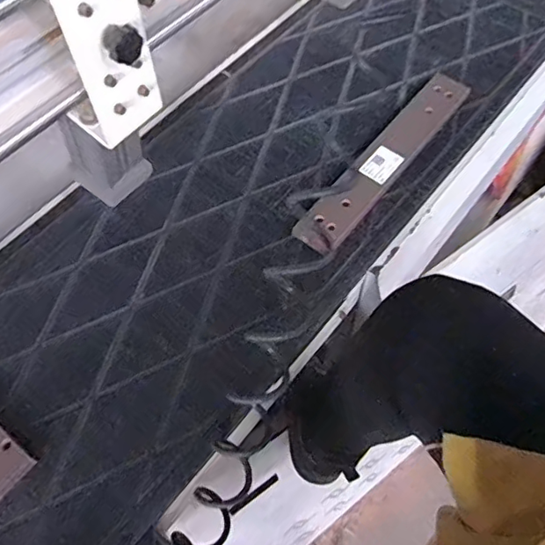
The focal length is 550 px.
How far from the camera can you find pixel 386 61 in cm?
89.2

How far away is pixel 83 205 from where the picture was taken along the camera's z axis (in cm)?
75.6

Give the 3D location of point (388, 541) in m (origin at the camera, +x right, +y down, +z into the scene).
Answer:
(0.261, 0.601, 1.232)

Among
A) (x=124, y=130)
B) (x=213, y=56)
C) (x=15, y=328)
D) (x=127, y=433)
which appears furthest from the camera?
(x=213, y=56)

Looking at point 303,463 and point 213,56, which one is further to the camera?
point 213,56

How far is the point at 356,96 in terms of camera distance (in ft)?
2.824

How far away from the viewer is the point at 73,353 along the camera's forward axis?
25.81 inches

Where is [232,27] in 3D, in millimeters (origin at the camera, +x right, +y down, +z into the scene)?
(-92, -563, 1265)

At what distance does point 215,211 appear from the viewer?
75.1cm

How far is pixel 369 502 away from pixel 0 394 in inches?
36.15

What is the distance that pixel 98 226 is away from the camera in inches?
29.11

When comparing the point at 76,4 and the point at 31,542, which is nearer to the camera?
the point at 76,4

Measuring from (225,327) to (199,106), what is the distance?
36.3 cm

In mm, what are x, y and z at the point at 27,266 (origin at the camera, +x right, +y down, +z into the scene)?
(-320, -7, 719)

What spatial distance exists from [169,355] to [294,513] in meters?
0.610

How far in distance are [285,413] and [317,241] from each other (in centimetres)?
29.2

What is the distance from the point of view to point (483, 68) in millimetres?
904

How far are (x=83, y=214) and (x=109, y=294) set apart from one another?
0.133m

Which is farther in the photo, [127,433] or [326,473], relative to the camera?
[326,473]

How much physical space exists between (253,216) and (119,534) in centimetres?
41.6

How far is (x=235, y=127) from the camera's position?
82.5 centimetres

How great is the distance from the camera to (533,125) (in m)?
1.095

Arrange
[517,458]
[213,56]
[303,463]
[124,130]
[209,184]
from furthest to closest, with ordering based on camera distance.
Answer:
[213,56], [303,463], [209,184], [124,130], [517,458]
